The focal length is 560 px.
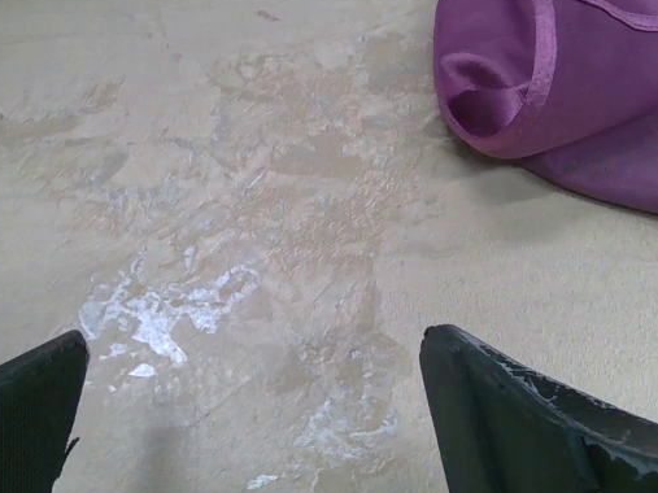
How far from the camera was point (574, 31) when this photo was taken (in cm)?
17.7

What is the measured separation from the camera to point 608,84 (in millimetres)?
189

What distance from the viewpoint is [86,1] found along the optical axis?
0.932ft

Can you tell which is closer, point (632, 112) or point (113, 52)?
point (632, 112)

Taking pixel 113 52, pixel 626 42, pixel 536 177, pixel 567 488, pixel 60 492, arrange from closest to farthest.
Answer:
pixel 567 488 < pixel 60 492 < pixel 626 42 < pixel 536 177 < pixel 113 52

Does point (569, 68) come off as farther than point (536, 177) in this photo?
No

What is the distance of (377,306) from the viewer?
199mm

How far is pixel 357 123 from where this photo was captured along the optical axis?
0.24m

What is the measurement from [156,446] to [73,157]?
0.426 ft

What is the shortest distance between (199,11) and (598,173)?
20.2 cm

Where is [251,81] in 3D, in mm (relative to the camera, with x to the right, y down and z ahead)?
(-36, -76, 255)

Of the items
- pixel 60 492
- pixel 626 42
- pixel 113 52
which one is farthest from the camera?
pixel 113 52

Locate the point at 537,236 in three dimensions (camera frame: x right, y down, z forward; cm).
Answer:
(7.8, -0.4, 21.4)

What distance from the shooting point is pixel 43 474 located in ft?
0.38

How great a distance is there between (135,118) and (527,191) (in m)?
0.17

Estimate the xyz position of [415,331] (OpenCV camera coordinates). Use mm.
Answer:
(29, 29, 195)

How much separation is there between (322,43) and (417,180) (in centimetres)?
9.0

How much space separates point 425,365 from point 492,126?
3.33 inches

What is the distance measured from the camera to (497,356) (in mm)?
126

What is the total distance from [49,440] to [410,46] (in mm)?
225

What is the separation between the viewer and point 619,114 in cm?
20.0

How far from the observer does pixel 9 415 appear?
0.329 feet

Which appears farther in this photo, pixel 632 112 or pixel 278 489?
pixel 632 112
